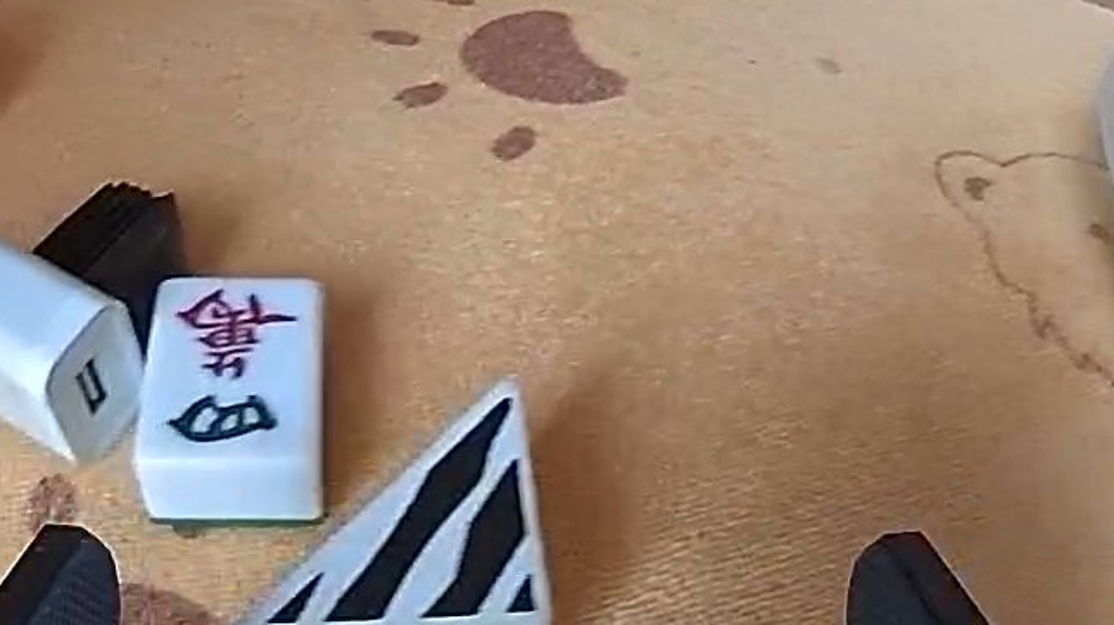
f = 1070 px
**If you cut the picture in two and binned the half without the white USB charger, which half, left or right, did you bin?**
right

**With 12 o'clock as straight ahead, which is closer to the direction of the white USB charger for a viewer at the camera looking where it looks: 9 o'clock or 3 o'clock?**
9 o'clock

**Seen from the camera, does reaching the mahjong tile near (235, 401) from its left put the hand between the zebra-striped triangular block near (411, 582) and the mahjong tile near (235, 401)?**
no

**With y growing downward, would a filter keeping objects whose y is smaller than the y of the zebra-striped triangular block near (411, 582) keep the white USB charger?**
yes

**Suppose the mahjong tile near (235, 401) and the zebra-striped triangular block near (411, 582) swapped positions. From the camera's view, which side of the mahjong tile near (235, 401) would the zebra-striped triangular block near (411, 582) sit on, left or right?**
left

